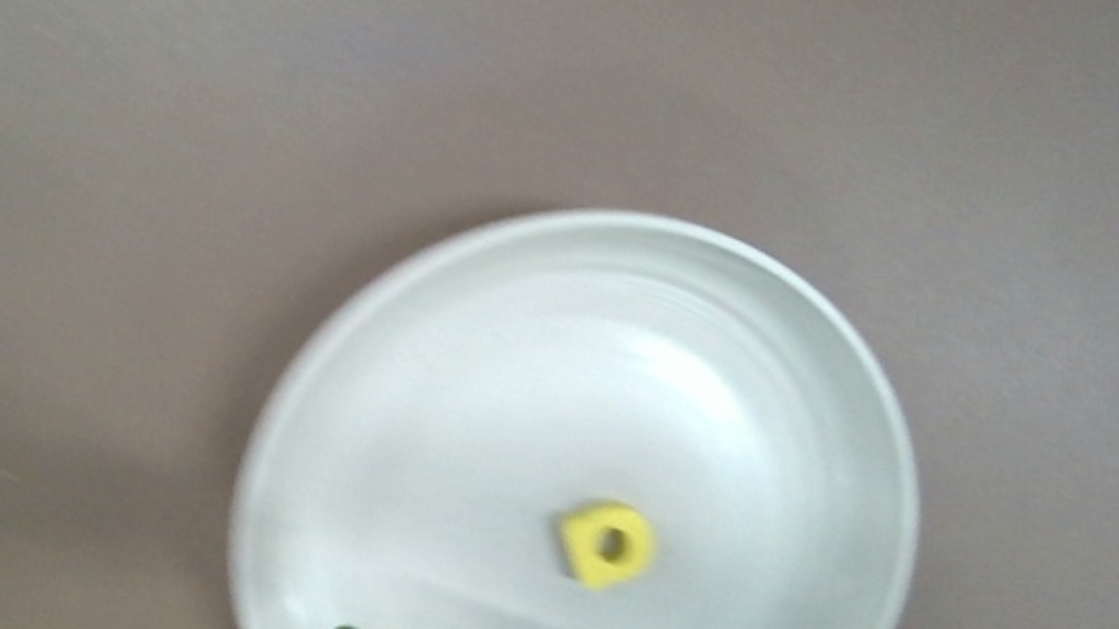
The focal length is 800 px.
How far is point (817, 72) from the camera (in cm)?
22.4
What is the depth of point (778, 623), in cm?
25.7
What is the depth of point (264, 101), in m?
0.213
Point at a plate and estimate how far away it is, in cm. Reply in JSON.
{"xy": [550, 366], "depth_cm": 23.3}
